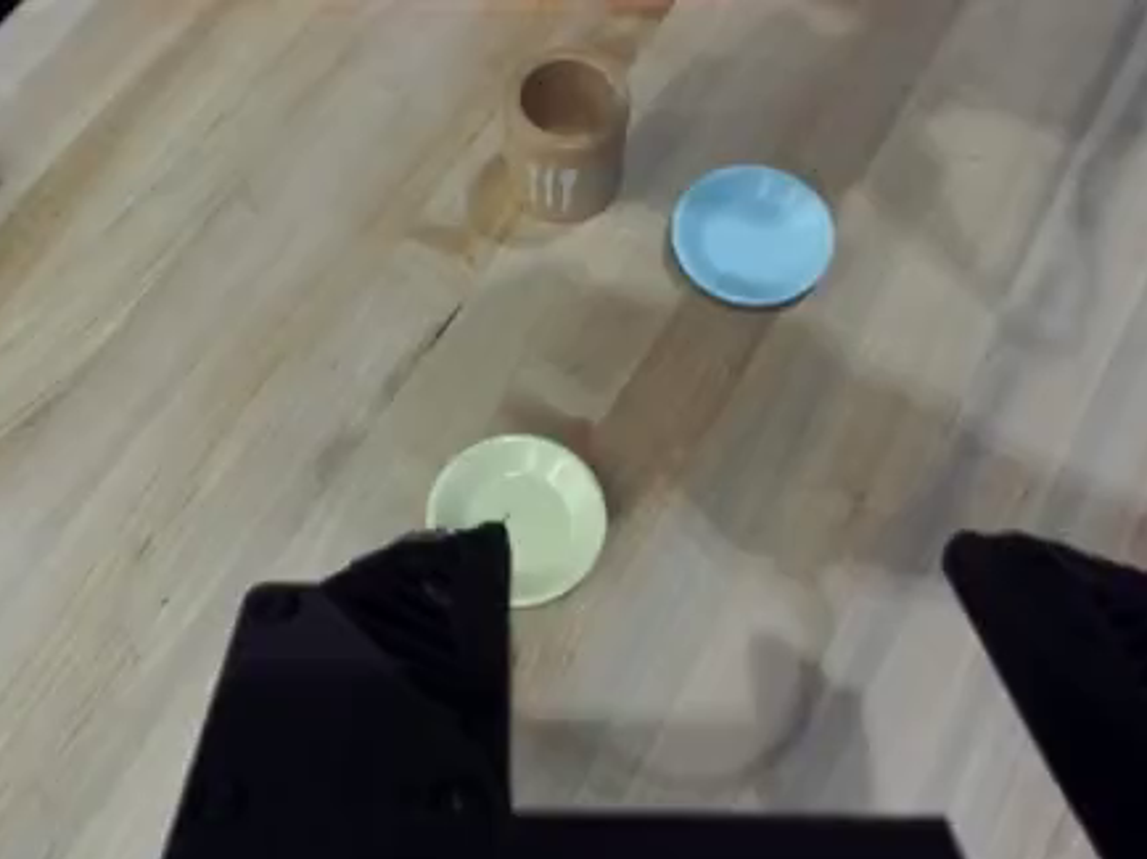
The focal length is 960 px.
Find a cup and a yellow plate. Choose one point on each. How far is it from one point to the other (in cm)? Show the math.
Cup: pixel (569, 104), depth ≈ 47.1 cm
Yellow plate: pixel (516, 485), depth ≈ 43.7 cm
Gap across the image ≈ 18.8 cm
Depth gap = 47.1 - 43.7 = 3.4 cm
Straight-line distance = √(gap across the image² + depth gap²) = √(18.8² + 3.4²) = 19.1 cm
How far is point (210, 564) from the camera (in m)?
0.432
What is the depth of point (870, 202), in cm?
48.9
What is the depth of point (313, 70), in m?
0.522
